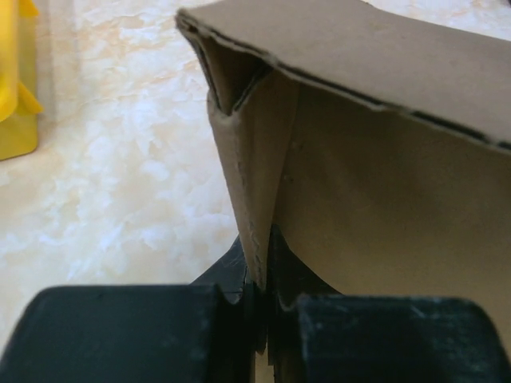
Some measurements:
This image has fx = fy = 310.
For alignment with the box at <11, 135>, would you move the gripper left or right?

Left.

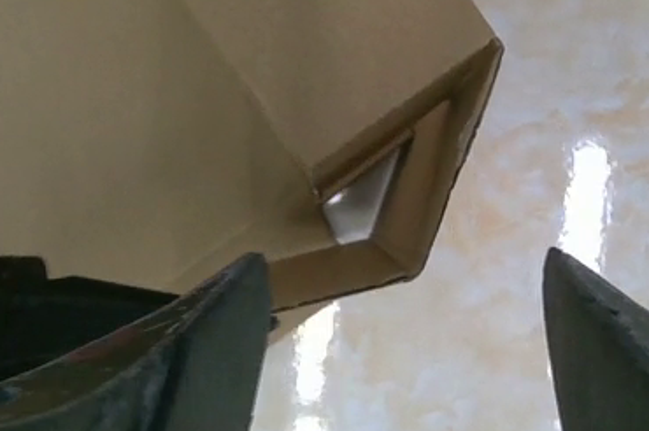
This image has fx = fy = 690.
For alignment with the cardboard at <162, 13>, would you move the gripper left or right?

Left.

